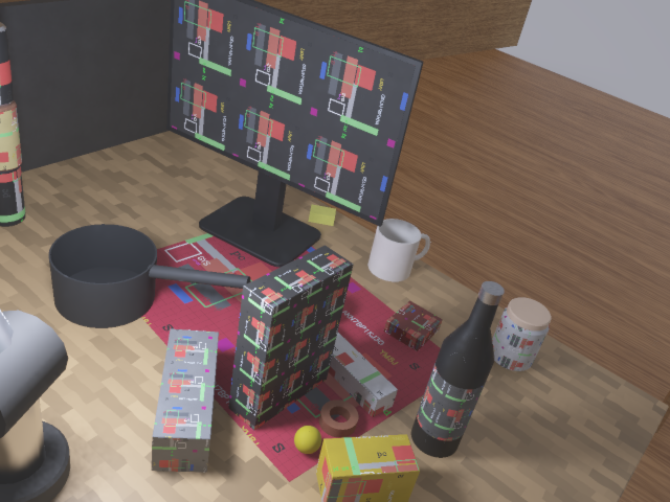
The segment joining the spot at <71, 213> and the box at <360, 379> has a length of 0.70 m.
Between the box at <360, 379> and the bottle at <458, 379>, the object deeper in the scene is the box.
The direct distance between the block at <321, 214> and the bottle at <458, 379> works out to 0.64 m.
